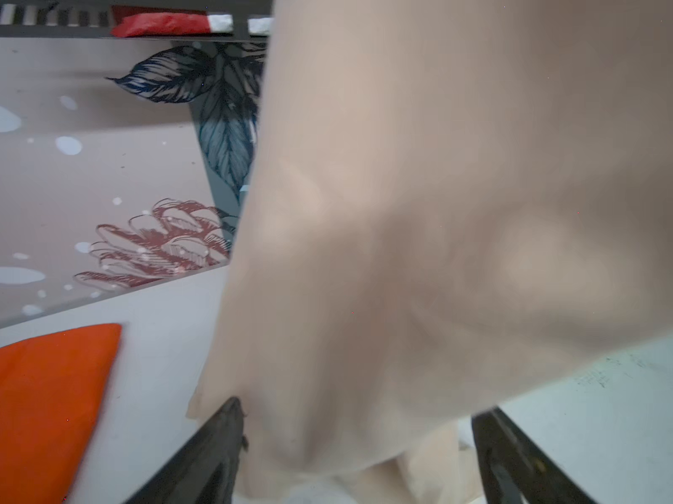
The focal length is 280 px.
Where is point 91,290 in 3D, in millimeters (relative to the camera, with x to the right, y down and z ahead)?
(-393, 57, 487)

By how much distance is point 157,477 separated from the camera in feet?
0.222

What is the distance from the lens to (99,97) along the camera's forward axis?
386 mm

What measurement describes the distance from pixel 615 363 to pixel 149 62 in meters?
0.720

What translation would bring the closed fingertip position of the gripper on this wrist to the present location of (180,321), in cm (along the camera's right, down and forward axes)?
(-22.7, 4.4, 32.9)

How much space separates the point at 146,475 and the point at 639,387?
55.3 cm

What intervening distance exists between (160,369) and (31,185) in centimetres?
28.6

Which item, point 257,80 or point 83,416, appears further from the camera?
point 257,80

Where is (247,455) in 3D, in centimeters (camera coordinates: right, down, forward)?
(-4.8, 10.4, 16.2)

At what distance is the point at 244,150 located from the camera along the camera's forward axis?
49.2cm

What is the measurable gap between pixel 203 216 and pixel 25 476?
0.346m

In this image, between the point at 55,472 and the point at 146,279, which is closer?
the point at 55,472

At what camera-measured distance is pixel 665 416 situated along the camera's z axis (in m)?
0.300

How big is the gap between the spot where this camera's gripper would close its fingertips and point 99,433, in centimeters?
35.3

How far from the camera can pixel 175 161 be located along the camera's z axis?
0.458m

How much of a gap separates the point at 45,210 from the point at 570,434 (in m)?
0.704

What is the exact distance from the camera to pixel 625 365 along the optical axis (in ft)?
1.143

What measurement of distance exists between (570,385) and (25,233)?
0.740 meters

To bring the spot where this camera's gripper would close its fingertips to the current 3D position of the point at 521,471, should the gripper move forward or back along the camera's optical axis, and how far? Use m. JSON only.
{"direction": "back", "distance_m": 0.030}

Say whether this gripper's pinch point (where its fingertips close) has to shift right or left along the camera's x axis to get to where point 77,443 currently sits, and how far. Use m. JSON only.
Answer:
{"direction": "left", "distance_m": 0.249}

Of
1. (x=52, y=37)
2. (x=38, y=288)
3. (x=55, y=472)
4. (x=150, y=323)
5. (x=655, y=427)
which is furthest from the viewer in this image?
(x=38, y=288)

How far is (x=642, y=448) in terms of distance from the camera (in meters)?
0.278

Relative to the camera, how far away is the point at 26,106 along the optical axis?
36.3 cm

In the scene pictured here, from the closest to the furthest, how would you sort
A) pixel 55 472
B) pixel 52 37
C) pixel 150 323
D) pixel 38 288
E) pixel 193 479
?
pixel 193 479
pixel 52 37
pixel 55 472
pixel 150 323
pixel 38 288

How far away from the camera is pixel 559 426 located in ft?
0.975

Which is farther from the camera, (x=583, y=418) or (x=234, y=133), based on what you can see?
(x=234, y=133)

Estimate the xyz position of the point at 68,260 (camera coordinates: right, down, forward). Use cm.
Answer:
(-40.1, 1.1, 45.7)
